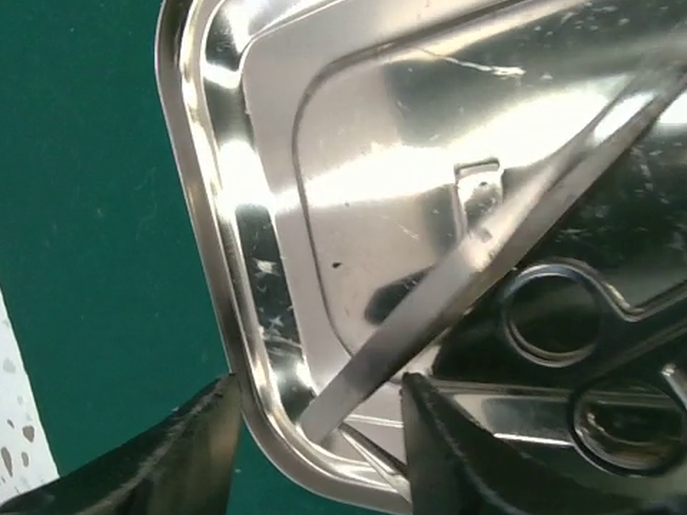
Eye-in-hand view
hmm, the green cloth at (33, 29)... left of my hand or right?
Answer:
left
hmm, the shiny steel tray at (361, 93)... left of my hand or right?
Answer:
right
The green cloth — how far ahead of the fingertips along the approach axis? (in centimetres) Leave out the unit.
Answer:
14.3
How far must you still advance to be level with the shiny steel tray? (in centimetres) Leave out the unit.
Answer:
5.2
